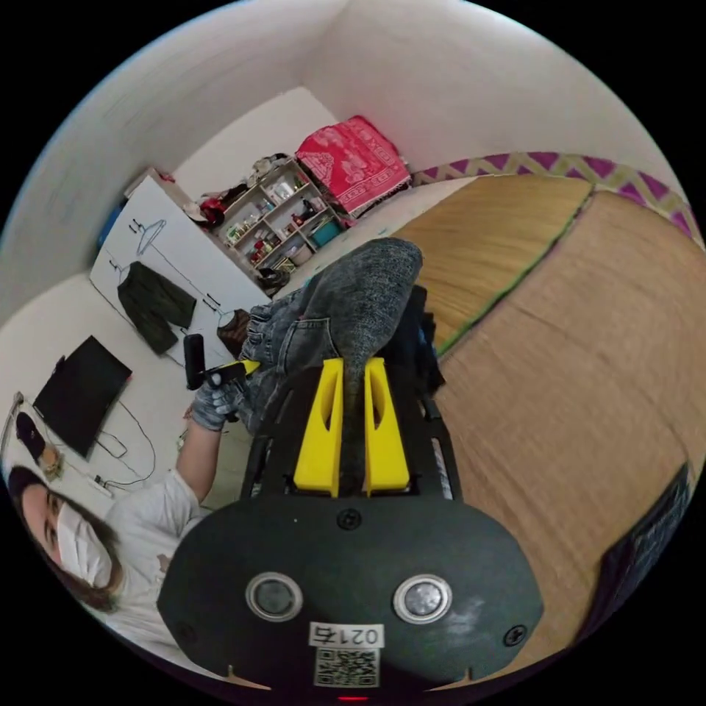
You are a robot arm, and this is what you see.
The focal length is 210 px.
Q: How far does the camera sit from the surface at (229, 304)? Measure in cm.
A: 206.0
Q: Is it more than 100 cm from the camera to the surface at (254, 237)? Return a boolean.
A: True
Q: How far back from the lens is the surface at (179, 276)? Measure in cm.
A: 165.9
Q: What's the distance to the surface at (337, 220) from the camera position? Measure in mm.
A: 2369
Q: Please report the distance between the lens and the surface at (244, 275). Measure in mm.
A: 1957
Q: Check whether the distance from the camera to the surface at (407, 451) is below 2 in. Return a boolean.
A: False
